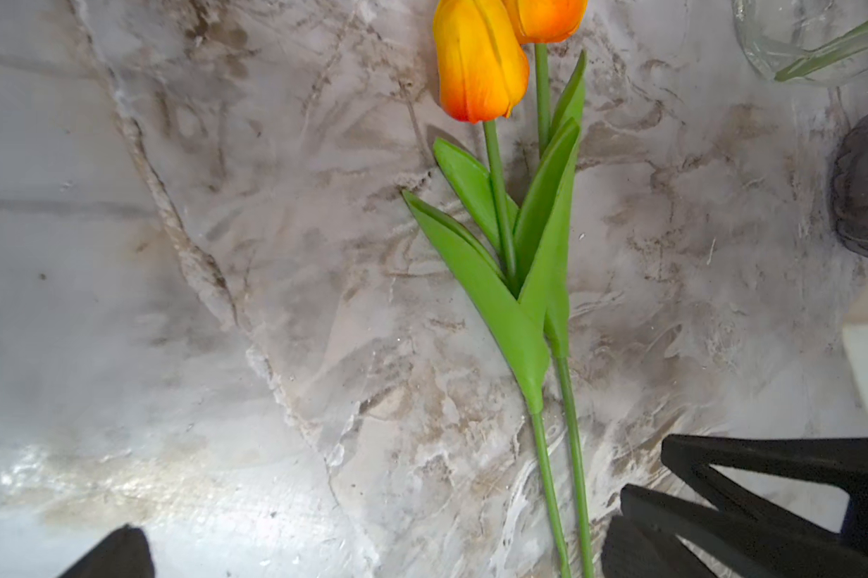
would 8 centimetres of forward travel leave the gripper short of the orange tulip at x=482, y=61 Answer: yes
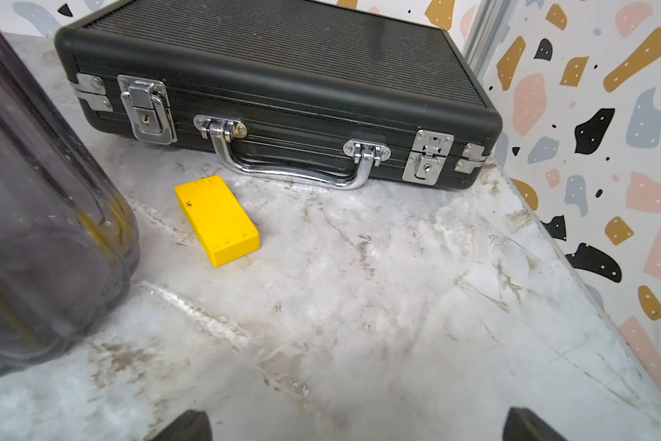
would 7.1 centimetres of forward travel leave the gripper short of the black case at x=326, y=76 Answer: yes
